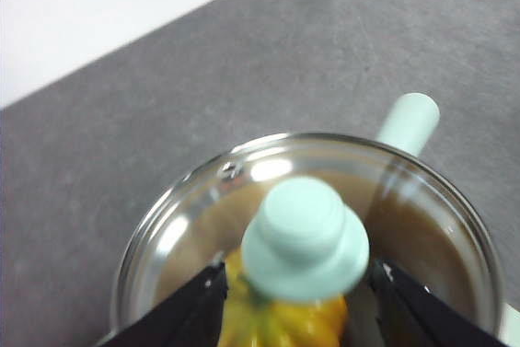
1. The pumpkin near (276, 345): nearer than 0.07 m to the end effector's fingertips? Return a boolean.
True
